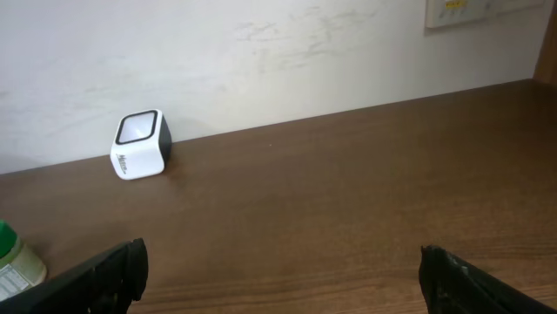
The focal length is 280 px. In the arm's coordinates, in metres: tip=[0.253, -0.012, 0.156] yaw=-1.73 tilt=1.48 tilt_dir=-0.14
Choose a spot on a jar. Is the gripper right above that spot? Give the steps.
Jar: at (22, 266)
Where the gripper would land: below the picture
Gap right in the picture ≈ -0.311 m
Gap up in the picture ≈ 0.141 m
Picture right, in the arm's axes = (cos(yaw), sin(yaw)) = (cos(-1.73), sin(-1.73)) = (-0.159, -0.987)
Picture up, in the arm's axes = (-sin(yaw), cos(yaw)) = (0.987, -0.159)
Move = gap right × picture right + gap up × picture up = -0.311 × (-0.159, -0.987) + 0.141 × (0.987, -0.159) = (0.189, 0.285) m
Target = tip + move = (0.253, -0.012) + (0.189, 0.285) = (0.442, 0.273) m
Length of the move = √(0.189² + 0.285²) = 0.342 m
Lined up (within 0.02 m)? 0.342 ≥ 0.02, so no
